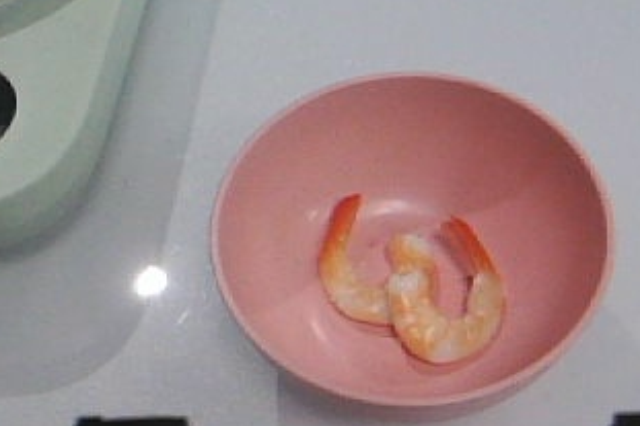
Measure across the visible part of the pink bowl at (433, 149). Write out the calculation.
True size ≈ 13.2 cm
Opposite edges: (212, 239), (612, 239)
Size in the image = 612 − 212 = 400 px
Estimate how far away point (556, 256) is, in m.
0.362
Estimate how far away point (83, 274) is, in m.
0.400
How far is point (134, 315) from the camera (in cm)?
39.0
